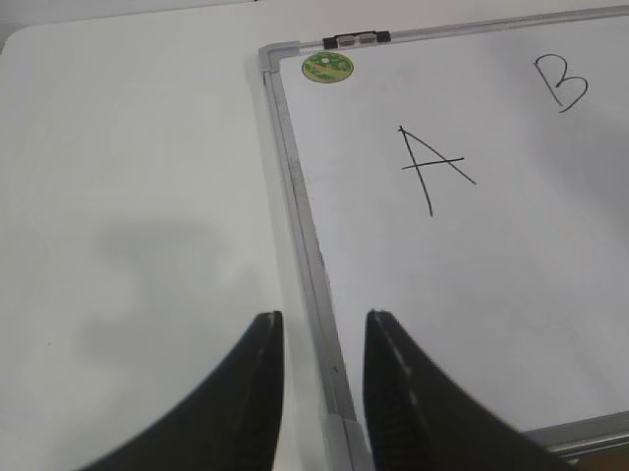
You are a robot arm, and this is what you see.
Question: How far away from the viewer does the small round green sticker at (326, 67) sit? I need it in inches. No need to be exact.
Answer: About 20 inches.

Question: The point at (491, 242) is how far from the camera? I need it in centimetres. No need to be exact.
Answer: It's 38 centimetres away.

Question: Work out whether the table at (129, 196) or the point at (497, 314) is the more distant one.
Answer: The more distant is the table at (129, 196).

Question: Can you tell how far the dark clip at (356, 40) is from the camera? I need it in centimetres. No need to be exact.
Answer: Somewhere near 54 centimetres.

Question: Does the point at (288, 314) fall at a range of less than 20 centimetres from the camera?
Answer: no

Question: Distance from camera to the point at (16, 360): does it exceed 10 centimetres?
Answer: yes

